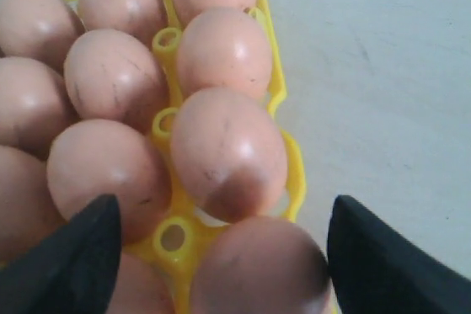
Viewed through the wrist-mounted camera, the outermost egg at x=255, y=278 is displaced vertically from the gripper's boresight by 0.005 metres down.
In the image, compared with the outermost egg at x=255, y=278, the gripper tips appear higher.
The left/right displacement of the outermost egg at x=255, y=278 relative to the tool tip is 0.007 metres to the right.
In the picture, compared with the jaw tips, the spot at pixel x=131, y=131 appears higher.
